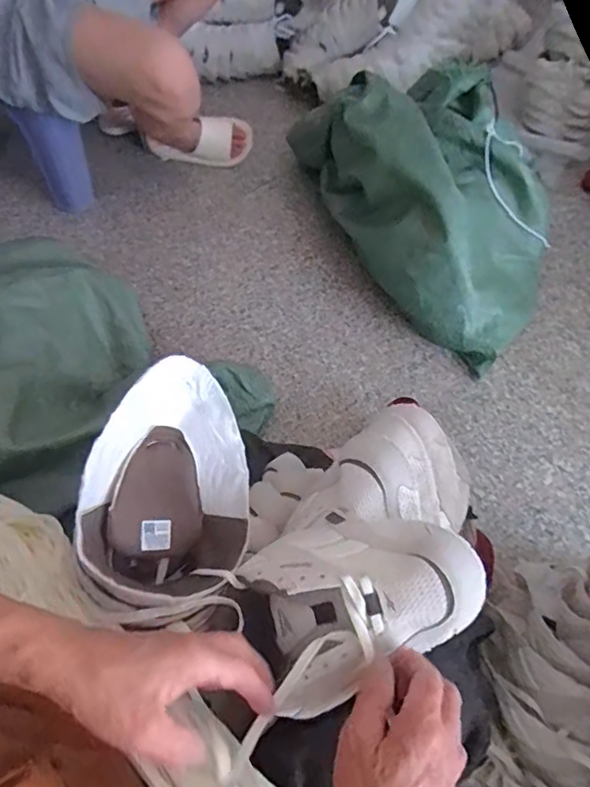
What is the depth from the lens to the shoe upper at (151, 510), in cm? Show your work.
Edge pixels: (166, 357), (157, 627)
Physical size parallel to the image plane ≈ 24.9 cm
Apparent size = √((166 - 157)² + (627 - 357)²) = 270 px
Focal length ≈ 520 px
Distance from the camera = focal length × physical size / apparent size = 520 × 24.9 / 270 = 48.0 cm
